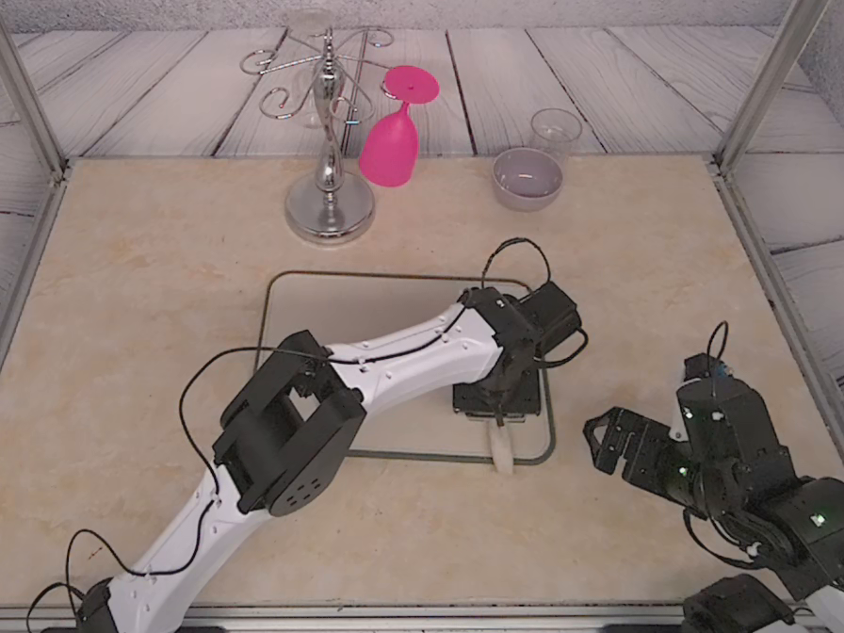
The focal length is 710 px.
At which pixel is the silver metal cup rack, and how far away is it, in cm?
(332, 204), 115.2 cm
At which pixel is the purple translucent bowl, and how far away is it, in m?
(526, 178), 1.167 m
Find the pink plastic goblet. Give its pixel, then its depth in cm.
(389, 156), 103.5 cm
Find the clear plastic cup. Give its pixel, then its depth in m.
(558, 129), 1.217 m
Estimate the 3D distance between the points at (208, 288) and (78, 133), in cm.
39.8
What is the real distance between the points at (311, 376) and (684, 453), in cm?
36.3
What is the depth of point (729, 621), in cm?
64.5
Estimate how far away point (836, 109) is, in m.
1.004
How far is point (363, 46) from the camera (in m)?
1.107
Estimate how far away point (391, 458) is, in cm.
89.0
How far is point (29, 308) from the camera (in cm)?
105.4
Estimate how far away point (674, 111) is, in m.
1.206
